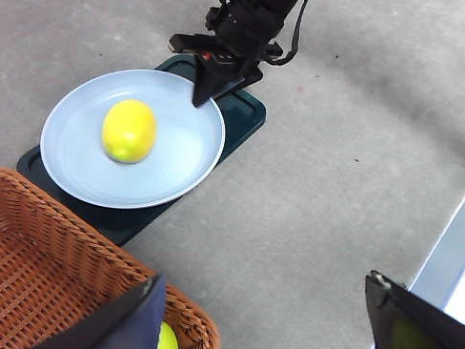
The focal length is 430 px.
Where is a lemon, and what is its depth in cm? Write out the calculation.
Pixel: (128, 129)
Endpoints: (129, 99), (129, 162)
Size in pixels = 162 - 99 = 63 px
Actual size ~ 7.2 cm
Depth = focal length * actual size / size in pixels = 430 * 7.2 / 63 = 49.1 cm
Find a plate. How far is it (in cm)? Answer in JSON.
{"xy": [178, 160], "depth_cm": 51.0}
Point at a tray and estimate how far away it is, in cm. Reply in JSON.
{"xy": [240, 112], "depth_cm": 55.9}
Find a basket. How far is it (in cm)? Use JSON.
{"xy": [11, 256], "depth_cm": 43.2}
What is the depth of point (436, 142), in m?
0.559
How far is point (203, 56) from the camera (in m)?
0.471
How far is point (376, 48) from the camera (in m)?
0.648
